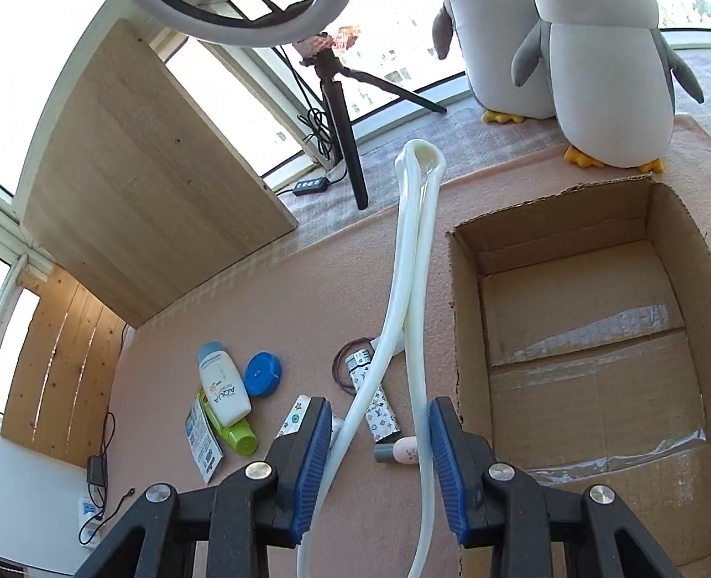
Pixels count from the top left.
Prompt: Is the camera closer to pixel x=197, y=284 than to the massager handle near x=409, y=289?
Response: No.

Prompt: Identify the one closer to the camera: pixel x=429, y=442 or pixel x=335, y=119.
Response: Pixel x=429, y=442.

Prompt: Between pixel x=272, y=464 and pixel x=343, y=350, which is further from where the shot was taken?
Response: Pixel x=343, y=350.

Prompt: Is pixel x=159, y=329 less than 300 mm from the camera?
Response: No.

Prompt: Looking at this photo, what's the depth of pixel x=459, y=286, in millimeters?
Response: Around 214 mm.

Prompt: Straight-line distance, the massager handle near x=409, y=289 to pixel x=335, y=119, in millimeters?
Response: Around 317 mm.

